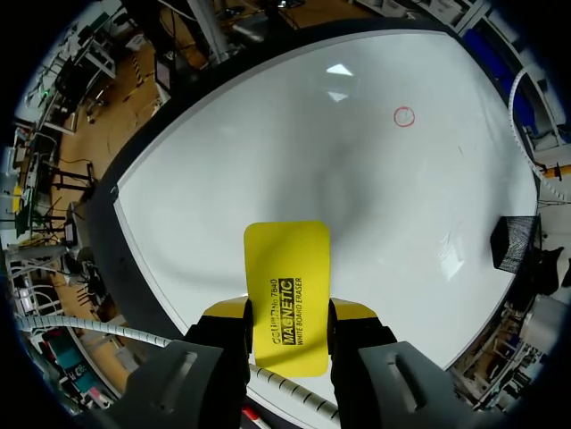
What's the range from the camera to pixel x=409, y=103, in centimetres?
The depth is 17.4 centimetres.

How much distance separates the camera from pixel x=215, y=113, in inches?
About 7.1 inches from the camera.

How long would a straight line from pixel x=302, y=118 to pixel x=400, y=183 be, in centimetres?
Roughly 12.5 centimetres in a straight line.

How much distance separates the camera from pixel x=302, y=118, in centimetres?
It's roughly 17.8 centimetres from the lens.

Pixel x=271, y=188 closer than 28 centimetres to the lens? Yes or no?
yes

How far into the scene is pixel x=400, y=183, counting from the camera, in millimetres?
175 millimetres.

